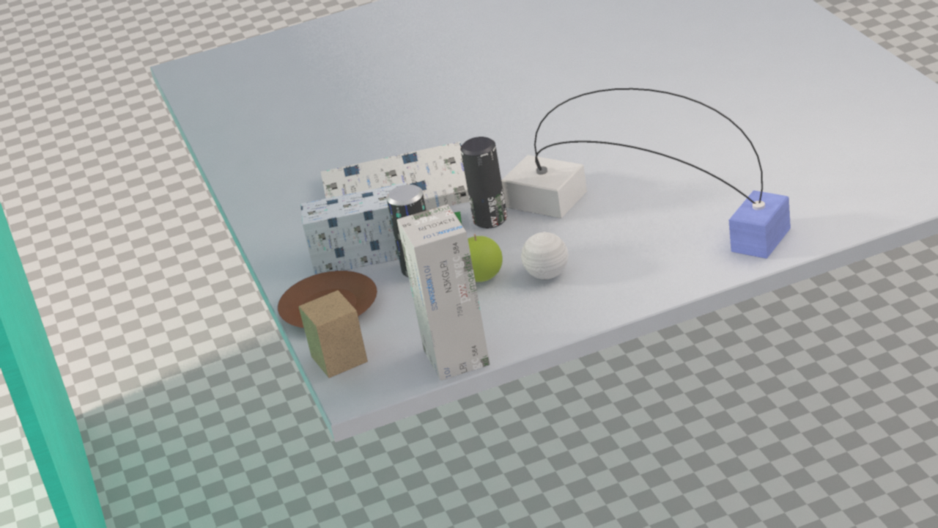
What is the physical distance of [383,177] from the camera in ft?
8.857

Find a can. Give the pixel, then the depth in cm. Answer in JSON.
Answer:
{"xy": [484, 182], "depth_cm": 251.4}

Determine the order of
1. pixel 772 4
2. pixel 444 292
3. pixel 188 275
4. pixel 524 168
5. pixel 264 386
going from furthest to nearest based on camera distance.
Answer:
pixel 188 275 → pixel 264 386 → pixel 772 4 → pixel 524 168 → pixel 444 292

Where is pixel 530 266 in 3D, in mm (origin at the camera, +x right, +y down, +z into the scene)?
(87, 4, 2392)

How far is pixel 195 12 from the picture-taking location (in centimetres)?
527.7

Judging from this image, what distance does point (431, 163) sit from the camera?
8.904 feet

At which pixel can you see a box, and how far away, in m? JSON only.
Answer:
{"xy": [349, 230], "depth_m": 2.489}

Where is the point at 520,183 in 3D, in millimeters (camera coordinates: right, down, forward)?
(78, -121, 2561)

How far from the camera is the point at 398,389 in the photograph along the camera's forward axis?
2.257 metres

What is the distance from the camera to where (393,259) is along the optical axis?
252.6cm

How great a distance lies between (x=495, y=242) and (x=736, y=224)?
1.119 feet

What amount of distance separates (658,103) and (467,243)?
75.7cm

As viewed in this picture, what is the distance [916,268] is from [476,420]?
3.250 ft

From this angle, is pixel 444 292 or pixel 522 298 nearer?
pixel 444 292

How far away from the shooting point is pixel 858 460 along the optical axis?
3.080 metres

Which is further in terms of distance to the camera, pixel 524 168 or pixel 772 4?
pixel 772 4

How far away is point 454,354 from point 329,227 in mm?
348

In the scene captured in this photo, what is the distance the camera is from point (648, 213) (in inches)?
99.65

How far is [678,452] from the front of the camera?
10.420 ft
